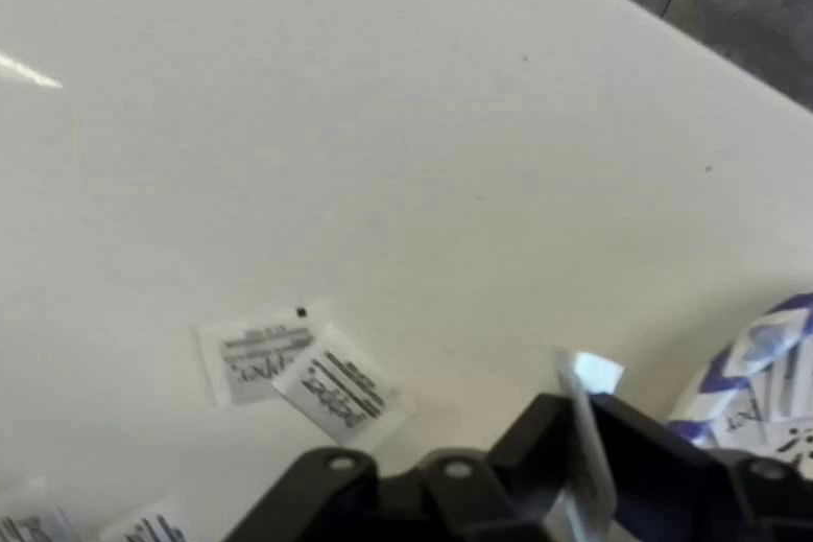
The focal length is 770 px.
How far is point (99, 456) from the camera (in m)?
0.232
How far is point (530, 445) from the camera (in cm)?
13.9
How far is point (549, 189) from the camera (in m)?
0.222
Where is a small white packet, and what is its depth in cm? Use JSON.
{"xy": [335, 385], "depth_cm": 23.3}
